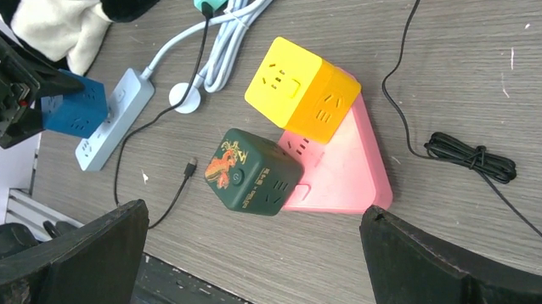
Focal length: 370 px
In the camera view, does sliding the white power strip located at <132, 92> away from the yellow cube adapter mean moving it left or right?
left
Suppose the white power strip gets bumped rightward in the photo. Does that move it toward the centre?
yes
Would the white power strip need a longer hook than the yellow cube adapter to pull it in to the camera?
yes
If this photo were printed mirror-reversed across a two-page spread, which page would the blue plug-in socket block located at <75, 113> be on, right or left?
right
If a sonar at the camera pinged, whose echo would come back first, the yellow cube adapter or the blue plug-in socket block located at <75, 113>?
the yellow cube adapter
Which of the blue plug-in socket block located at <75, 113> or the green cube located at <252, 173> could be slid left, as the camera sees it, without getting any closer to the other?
the blue plug-in socket block
